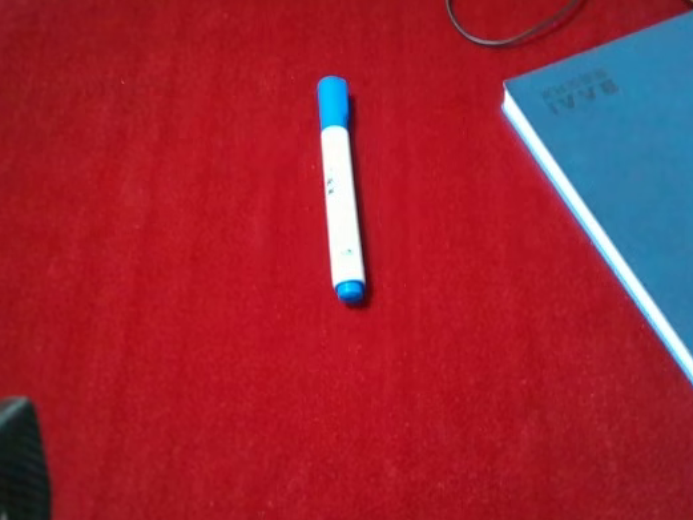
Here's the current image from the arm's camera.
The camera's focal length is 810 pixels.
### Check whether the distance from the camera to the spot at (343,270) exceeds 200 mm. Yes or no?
Yes

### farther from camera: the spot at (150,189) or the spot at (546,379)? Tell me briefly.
That would be the spot at (150,189).

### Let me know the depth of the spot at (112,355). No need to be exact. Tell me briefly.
Maybe 418 mm.

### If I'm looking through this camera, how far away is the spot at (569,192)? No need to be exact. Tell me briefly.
Maybe 426 mm.

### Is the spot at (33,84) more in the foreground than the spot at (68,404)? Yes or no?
No

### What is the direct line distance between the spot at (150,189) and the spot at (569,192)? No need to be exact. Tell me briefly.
That's roughly 234 mm.

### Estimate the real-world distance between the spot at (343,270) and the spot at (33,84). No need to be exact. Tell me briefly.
Approximately 252 mm.

